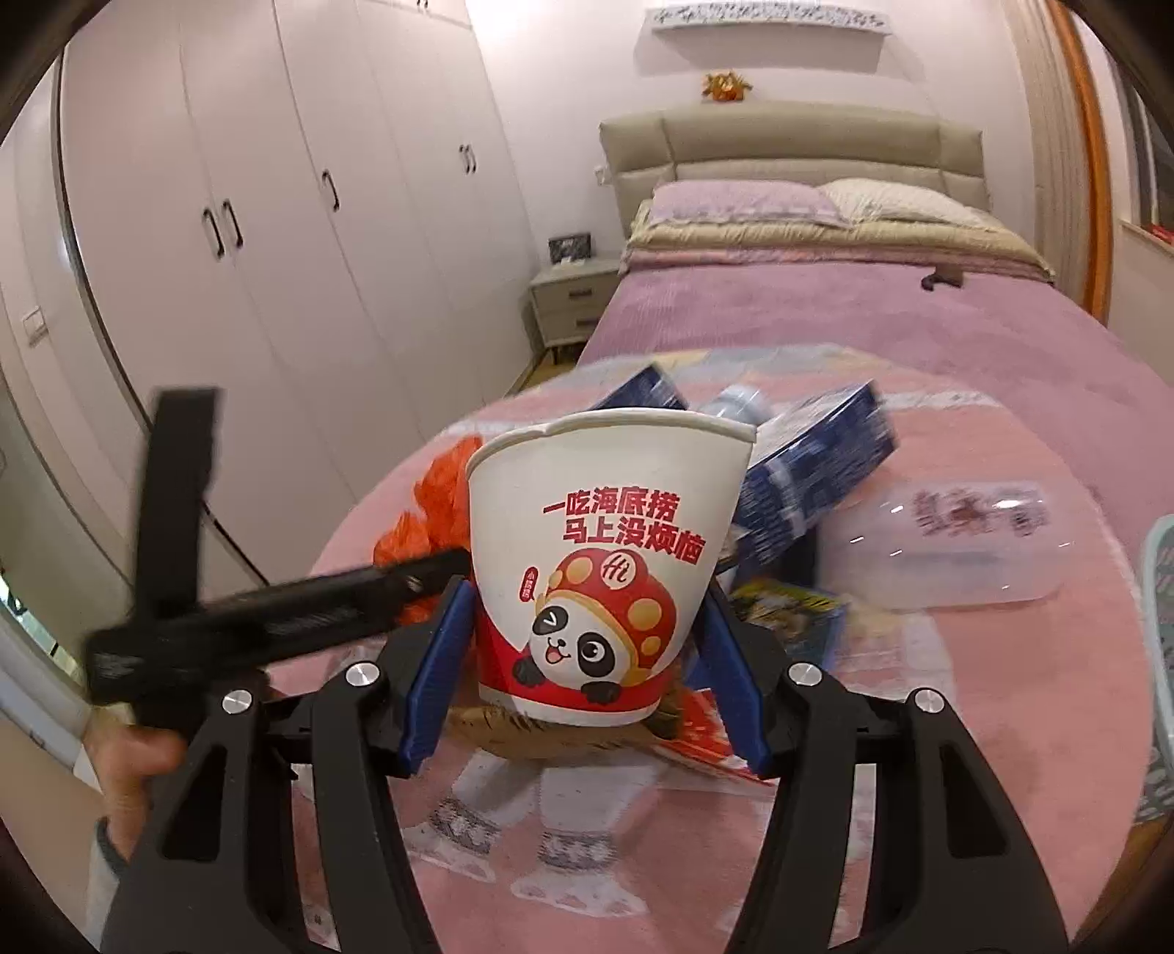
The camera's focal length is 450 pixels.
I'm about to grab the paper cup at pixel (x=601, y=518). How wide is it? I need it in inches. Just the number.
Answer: 2.3
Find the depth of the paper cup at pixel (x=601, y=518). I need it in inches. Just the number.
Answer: 3.9
